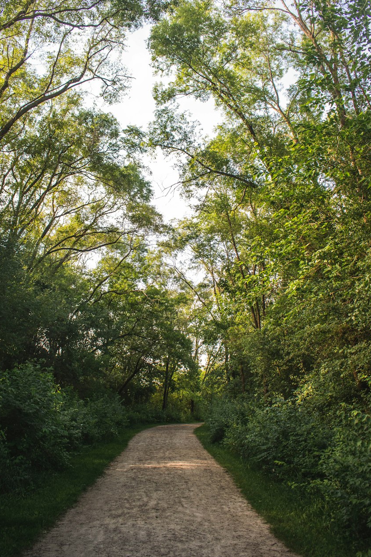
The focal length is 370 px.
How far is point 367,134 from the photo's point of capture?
7573 mm

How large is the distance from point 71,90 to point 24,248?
8221 mm

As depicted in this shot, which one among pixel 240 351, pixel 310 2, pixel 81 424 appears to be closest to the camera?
pixel 310 2

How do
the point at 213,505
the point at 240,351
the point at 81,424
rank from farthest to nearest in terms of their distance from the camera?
the point at 240,351, the point at 81,424, the point at 213,505

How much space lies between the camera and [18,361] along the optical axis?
14.6 metres

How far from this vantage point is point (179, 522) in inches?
212

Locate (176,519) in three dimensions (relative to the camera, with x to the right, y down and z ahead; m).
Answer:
(-0.14, 3.45, 5.54)

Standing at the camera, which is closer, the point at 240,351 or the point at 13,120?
the point at 13,120

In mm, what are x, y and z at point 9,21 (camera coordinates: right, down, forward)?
(-5222, -7616, 10567)

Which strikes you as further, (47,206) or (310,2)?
(47,206)

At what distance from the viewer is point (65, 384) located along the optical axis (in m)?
17.7

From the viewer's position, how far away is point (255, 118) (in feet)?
46.6

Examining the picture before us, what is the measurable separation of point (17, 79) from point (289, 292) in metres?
14.0

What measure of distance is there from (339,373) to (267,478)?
3145 mm

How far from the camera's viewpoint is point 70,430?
969 cm

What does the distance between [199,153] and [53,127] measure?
6904 millimetres

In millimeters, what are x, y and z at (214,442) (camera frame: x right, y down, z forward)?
(1128, 6341, 14805)

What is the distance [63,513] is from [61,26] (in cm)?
1565

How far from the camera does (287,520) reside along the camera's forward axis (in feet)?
17.9

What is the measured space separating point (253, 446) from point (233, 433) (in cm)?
290

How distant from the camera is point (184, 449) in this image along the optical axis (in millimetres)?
13255

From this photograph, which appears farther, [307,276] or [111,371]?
[111,371]

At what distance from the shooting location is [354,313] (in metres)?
7.21
